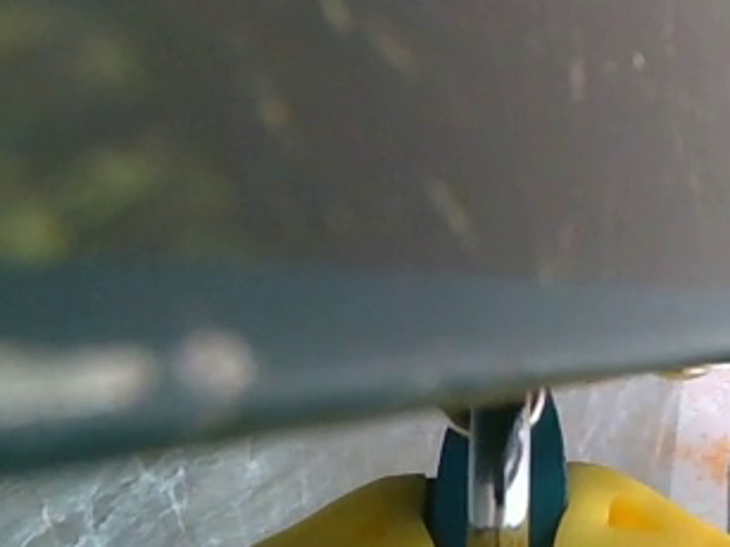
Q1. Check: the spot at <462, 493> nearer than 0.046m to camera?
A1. Nope.

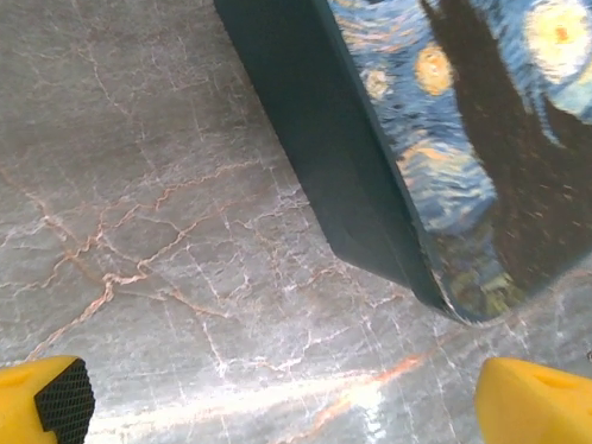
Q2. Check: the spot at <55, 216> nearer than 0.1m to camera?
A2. Nope.

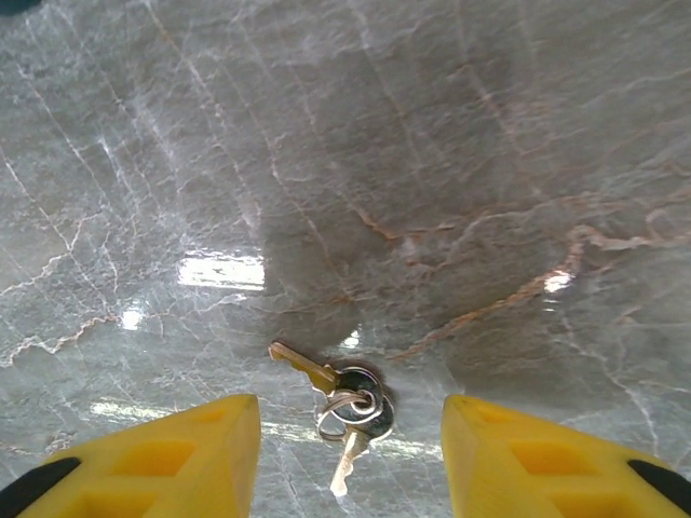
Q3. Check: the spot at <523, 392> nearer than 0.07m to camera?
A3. Nope.

